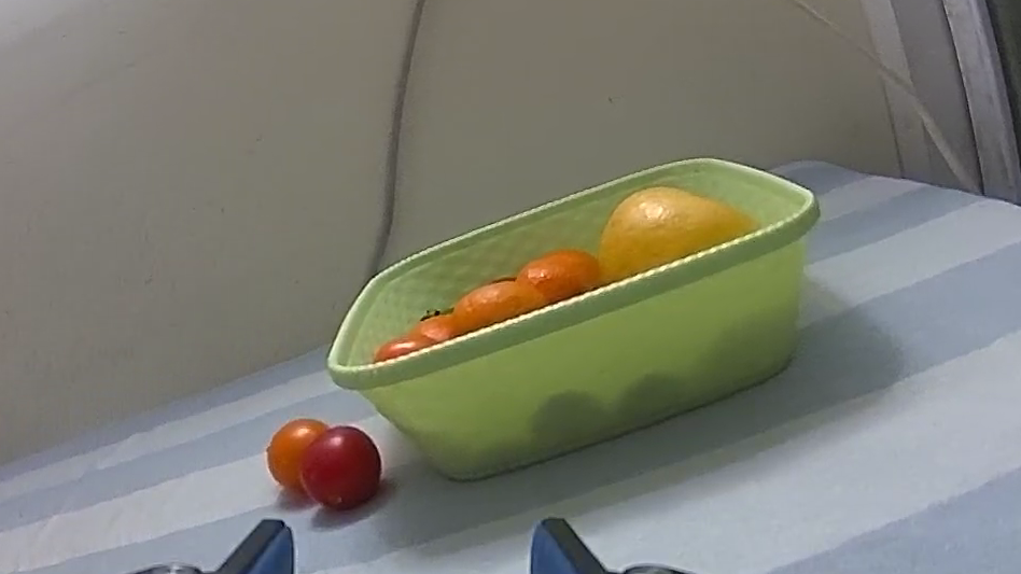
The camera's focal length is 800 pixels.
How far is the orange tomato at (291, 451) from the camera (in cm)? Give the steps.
Actual size ≈ 2.6 cm
Opposite edges: (279, 486), (304, 419)
Size in pixels = sqrt((304 - 279)^2 + (486 - 419)^2) = 72 px
Distance from the camera = focal length * actual size / size in pixels = 800 * 2.6 / 72 = 28.9 cm
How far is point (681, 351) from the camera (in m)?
0.217
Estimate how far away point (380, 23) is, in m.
0.452
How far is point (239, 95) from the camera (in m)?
0.467
